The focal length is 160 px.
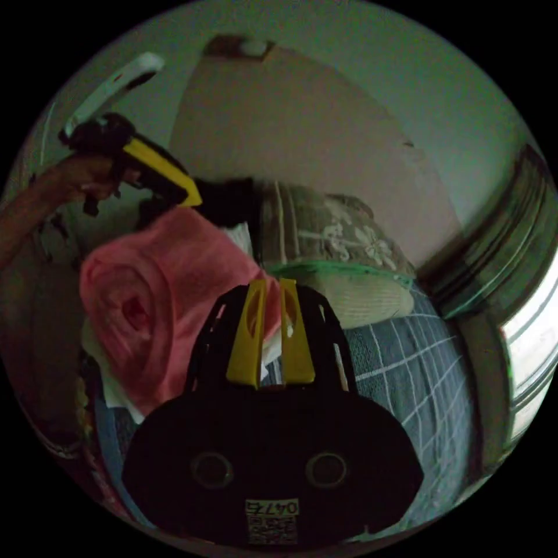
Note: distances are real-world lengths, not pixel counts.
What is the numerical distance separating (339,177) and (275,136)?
0.27m

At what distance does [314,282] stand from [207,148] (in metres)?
0.52

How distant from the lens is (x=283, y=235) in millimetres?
371

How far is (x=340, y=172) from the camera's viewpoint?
1.618ft

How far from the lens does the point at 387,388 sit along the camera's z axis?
1.153ft

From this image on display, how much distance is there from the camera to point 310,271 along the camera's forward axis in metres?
0.35

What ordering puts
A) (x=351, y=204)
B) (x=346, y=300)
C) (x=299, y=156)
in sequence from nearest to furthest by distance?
(x=346, y=300), (x=299, y=156), (x=351, y=204)

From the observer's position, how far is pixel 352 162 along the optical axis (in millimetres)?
460

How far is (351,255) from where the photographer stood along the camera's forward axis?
1.230 ft

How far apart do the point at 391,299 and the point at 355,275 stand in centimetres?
19.0

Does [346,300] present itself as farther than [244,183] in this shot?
No

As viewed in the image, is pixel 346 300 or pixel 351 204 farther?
pixel 351 204

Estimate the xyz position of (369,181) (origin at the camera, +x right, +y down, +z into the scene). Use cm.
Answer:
(35.9, -40.5, 51.7)

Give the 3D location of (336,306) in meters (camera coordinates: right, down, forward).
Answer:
(0.125, 0.051, 0.338)

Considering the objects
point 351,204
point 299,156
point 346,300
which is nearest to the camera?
point 346,300

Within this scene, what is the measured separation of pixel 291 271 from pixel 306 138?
1.438ft

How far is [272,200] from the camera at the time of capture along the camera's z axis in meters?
0.43

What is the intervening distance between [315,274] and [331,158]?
0.43 meters

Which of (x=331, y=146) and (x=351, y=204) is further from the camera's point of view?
(x=351, y=204)

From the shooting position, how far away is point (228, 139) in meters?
0.37

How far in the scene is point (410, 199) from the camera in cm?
57.1

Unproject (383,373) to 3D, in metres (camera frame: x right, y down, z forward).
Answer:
(0.310, 0.268, 0.380)

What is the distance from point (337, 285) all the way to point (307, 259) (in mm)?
90
